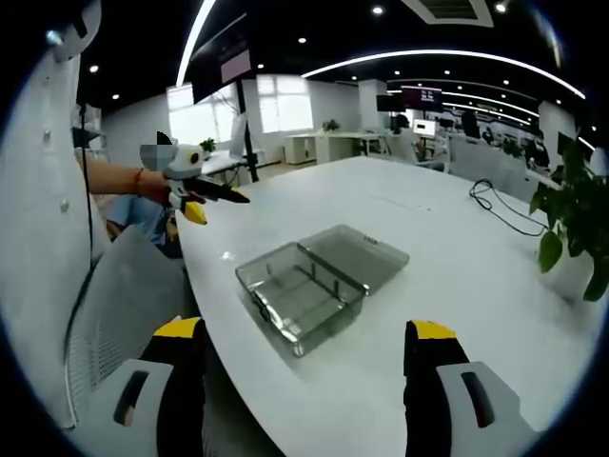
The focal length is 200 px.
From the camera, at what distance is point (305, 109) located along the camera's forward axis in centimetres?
500.0

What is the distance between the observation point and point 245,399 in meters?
0.158

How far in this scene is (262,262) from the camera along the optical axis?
31.7cm

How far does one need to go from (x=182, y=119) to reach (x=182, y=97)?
601 millimetres

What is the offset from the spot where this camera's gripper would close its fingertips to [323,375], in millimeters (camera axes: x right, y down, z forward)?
(16, 99, 58)

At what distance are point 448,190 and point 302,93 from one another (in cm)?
564.2

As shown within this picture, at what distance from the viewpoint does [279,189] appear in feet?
2.505

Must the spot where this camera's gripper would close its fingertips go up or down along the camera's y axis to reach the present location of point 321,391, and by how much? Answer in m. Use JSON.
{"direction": "down", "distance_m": 0.109}

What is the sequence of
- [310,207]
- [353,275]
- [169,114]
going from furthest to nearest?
[169,114]
[310,207]
[353,275]

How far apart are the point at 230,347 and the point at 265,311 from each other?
0.077 m

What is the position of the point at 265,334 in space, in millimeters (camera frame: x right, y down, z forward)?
(-53, 136, 240)

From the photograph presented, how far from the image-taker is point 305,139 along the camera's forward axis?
4661mm

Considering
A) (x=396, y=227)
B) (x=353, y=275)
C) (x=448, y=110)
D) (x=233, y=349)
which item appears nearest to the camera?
(x=233, y=349)

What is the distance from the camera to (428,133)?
2.085 meters

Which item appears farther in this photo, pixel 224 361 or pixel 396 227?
pixel 396 227

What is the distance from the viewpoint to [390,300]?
267 millimetres

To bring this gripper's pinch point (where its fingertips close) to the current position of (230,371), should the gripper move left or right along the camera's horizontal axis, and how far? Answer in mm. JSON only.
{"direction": "left", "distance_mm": 94}

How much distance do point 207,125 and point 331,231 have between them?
16.428ft

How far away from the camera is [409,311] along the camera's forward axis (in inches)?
9.52

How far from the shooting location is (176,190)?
29.1cm

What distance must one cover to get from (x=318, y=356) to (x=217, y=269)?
0.857ft

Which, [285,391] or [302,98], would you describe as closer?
[285,391]

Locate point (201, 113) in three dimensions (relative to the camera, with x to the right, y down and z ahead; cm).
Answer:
(-250.4, -286.2, 375.9)

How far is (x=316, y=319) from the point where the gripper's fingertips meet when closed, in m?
0.142

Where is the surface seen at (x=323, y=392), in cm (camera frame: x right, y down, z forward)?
(1.9, 17.2, 16.5)

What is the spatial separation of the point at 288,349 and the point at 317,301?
8.8 cm
